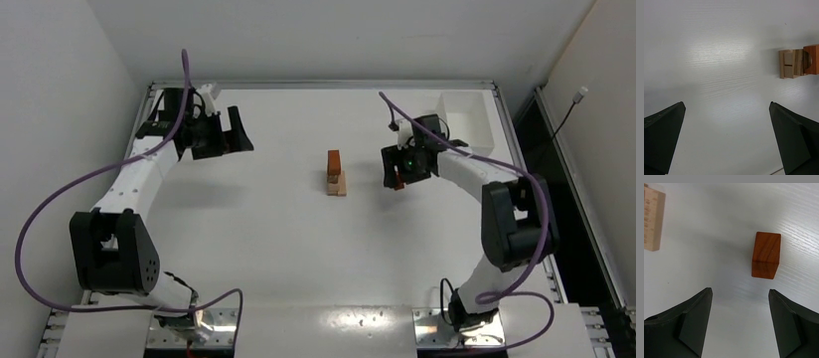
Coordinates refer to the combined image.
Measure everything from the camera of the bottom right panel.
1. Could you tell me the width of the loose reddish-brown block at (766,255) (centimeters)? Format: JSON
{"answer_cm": 2.9}
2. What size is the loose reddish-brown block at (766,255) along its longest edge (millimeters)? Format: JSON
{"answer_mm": 55}
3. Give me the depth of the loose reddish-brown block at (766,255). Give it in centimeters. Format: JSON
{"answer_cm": 15.7}
